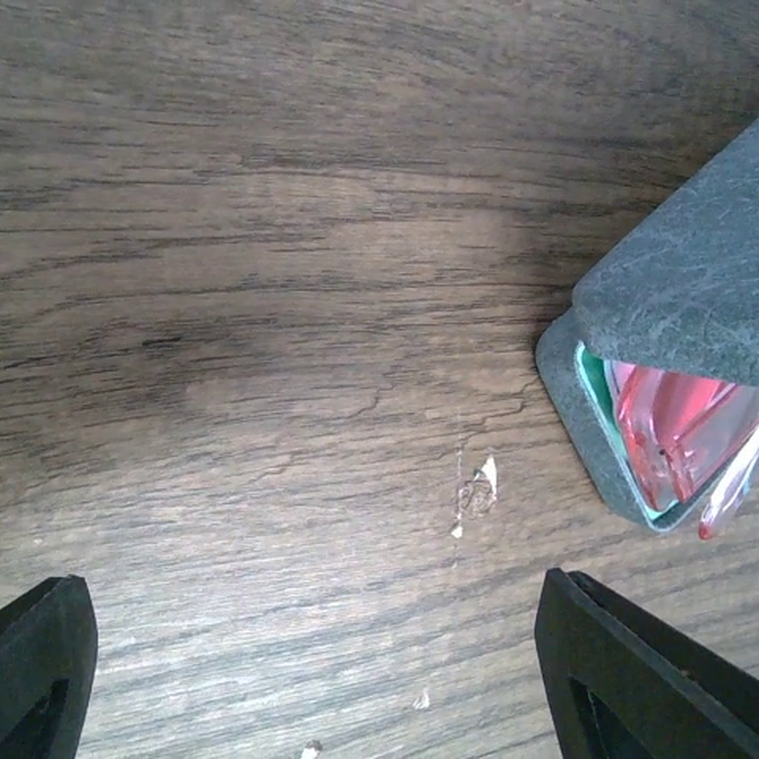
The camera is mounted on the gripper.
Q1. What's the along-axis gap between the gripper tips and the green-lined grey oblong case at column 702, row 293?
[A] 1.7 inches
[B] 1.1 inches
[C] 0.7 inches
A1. A

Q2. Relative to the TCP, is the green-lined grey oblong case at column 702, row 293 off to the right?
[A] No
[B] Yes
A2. B

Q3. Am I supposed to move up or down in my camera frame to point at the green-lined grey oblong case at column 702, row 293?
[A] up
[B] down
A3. A

